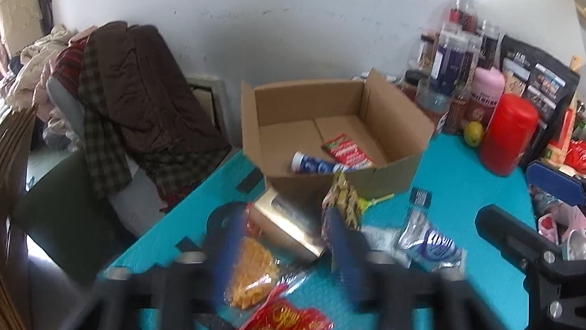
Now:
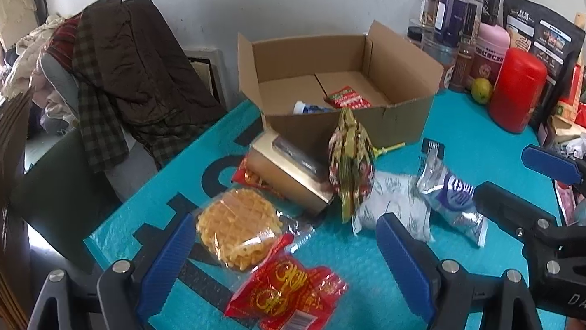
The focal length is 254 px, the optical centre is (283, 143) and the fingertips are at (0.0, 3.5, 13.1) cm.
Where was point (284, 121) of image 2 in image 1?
[283, 181]
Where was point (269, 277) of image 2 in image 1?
[267, 317]
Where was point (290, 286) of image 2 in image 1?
[285, 325]
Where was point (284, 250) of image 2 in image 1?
[280, 295]
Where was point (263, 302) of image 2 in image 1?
out of view
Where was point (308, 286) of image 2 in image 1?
[299, 324]
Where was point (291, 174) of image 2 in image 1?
[287, 231]
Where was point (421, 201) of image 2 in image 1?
[402, 254]
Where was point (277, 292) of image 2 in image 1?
[274, 329]
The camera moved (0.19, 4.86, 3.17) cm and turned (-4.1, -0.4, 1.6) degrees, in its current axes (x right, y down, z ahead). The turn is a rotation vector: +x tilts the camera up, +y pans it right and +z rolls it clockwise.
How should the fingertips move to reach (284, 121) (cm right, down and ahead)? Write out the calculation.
Same point in image 1: (283, 181)
Lens distortion: small
Corrected for the turn = (283, 181) rotated by (4.1, 0.4, -1.6) degrees = (286, 163)
Parallax in y = 163 - 121 = 42 px
Pixels from centre = 163 - 143 = 20 px
Depth = (focal length * move down - pixels from centre * move ahead) / parallax = (254 * 4.86 - 20 * 3.17) / 42 = (1234.44 - 63.4) / 42 = 1171.04 / 42 = 27.9 cm
Right of the camera = (x - centre x) * depth / focal length = (284 - 283) * 27.9 / 254 = 0.1 cm
Down from the camera = (y - centre y) * depth / focal length = (121 - 143) * 27.9 / 254 = -2.4 cm
Offset = (right, down, depth) - fingertips = (0.1, -2.4, 27.9) - (0.0, 3.5, 13.1) = (0.1, -5.9, 14.8) cm
Between the fingers? no
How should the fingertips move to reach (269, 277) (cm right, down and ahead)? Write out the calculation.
Same point in image 1: (267, 317)
Lens distortion: too large to triangulate
Depth ~ 19.5 cm
Right of the camera ~ -1.2 cm
Down from the camera ~ 11.5 cm
Offset = (right, down, depth) - fingertips = (-1.2, 11.5, 19.5) - (0.0, 3.5, 13.1) = (-1.2, 8.0, 6.4) cm
Between the fingers? no
